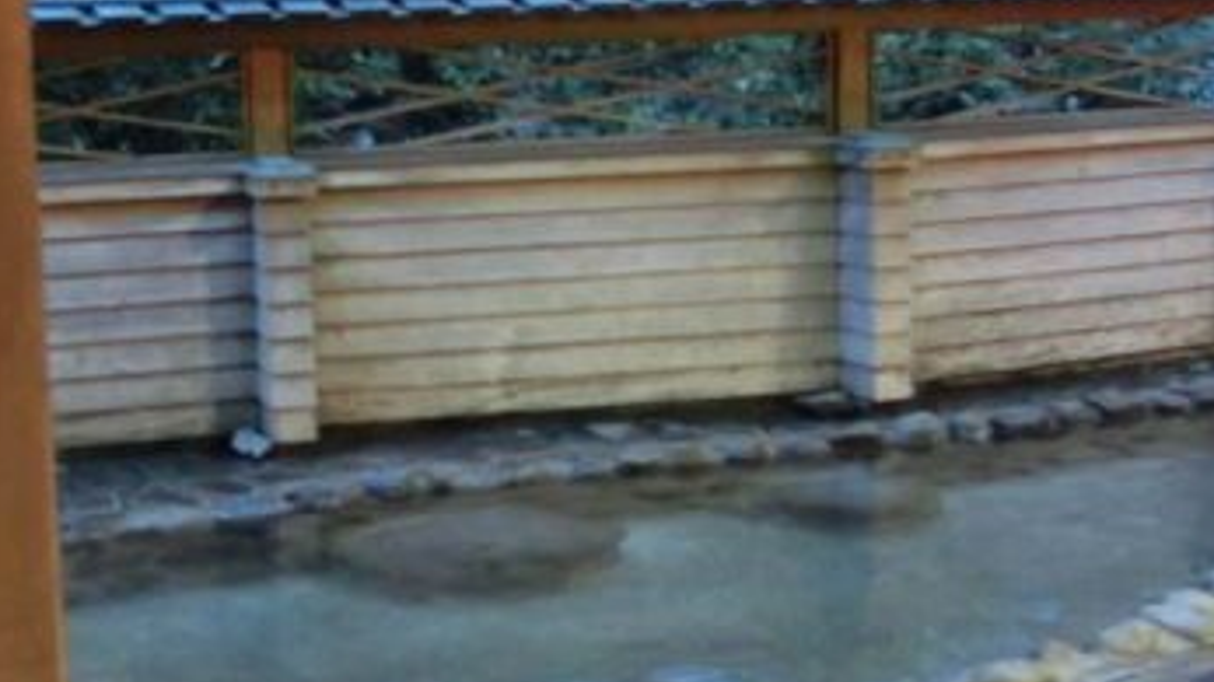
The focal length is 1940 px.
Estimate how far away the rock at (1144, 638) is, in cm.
435.8
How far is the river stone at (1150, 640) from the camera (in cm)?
435.8
